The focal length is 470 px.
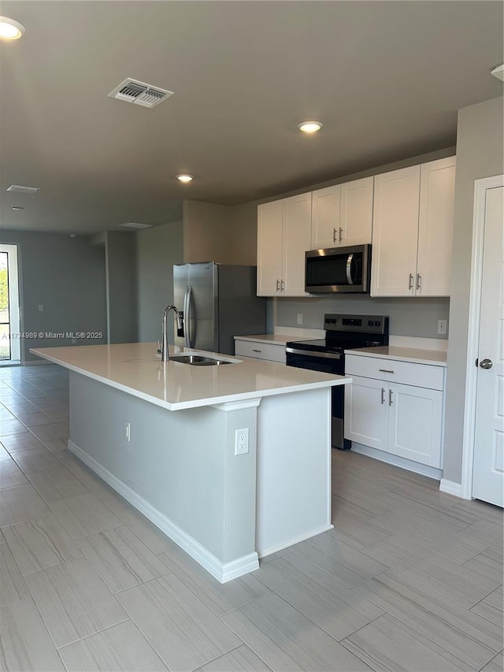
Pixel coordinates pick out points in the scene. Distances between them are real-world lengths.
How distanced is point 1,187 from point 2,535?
3.96 m

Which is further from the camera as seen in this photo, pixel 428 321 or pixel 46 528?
pixel 428 321

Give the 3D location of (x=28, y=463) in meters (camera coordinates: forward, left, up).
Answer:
(3.60, 1.73, -0.99)

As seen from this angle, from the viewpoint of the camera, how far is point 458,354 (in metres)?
3.03

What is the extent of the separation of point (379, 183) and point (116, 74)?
2.20 m

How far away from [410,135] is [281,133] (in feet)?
3.12

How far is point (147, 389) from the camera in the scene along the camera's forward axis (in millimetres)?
2154

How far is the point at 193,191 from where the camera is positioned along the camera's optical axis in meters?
5.16

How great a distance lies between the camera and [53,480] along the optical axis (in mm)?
3293

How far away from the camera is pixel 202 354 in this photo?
138 inches

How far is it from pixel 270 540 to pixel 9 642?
1184 mm

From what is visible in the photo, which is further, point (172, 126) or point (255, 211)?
point (255, 211)

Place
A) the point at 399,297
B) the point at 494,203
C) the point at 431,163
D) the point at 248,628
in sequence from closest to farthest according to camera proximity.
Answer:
the point at 248,628 → the point at 494,203 → the point at 431,163 → the point at 399,297

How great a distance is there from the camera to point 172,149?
3703mm

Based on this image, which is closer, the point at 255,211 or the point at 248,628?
the point at 248,628

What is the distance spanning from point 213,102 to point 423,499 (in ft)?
9.28

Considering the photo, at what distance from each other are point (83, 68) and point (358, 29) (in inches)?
55.4

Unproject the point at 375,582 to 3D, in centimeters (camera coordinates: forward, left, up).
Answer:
(212, -56, -112)

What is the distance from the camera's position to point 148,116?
3.07 m

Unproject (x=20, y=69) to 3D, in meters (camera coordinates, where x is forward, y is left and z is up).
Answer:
(2.45, 1.22, 1.40)

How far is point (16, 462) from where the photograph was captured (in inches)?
143

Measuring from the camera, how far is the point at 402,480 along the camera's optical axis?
3344 millimetres

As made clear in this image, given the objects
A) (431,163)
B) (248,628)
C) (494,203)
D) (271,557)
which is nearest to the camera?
(248,628)
